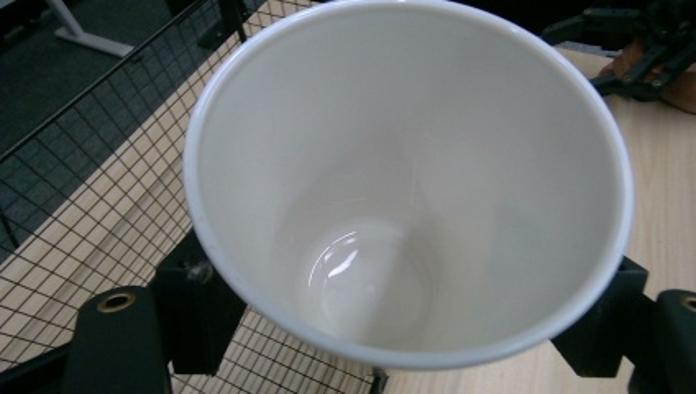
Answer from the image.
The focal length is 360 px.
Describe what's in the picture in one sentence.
A robot gripper's black fingers are on either side of an empty white cup seen from above, with a black wire mesh and a light wooden surface behind it.
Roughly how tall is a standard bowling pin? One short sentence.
A standard bowling pin is about 38 cm (15 inches) tall.
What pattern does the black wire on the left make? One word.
Grid
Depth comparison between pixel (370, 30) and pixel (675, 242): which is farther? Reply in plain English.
Pixel (675, 242) is the more distant one.
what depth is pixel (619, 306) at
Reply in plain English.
It's roughly 6.8 centimeters from the lens.
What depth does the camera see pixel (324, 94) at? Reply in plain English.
7.6 centimeters, roughly.
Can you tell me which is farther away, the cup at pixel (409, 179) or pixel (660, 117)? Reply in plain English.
Farther: pixel (660, 117)
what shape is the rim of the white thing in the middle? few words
Round, a smooth circle
